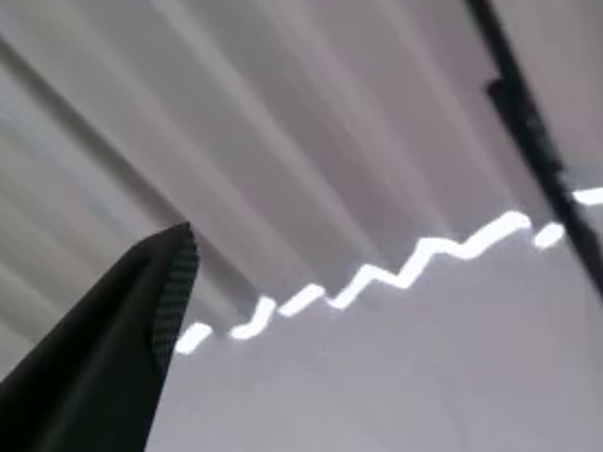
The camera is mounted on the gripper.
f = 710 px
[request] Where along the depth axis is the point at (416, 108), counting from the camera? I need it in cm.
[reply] Approx. 139.4 cm.
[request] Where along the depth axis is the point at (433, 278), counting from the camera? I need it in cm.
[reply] Approx. 155.6 cm.
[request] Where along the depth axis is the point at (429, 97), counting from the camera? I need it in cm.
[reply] Approx. 137.5 cm.
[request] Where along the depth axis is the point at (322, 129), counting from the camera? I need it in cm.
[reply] Approx. 145.0 cm.
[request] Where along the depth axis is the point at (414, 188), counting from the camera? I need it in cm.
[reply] Approx. 152.8 cm.
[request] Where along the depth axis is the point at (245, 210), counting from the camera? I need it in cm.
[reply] Approx. 162.7 cm.
